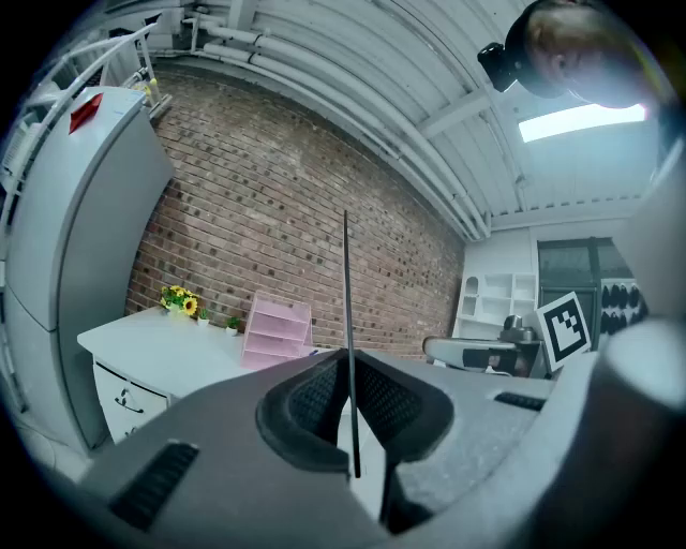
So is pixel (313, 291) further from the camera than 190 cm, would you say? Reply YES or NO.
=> NO
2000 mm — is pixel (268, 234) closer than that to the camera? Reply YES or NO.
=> YES
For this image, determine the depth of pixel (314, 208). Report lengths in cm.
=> ~106.3 cm
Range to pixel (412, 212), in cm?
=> ~161.2 cm
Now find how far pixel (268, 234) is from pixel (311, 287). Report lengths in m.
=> ~0.437 m
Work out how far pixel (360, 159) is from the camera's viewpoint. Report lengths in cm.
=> ~126.5 cm
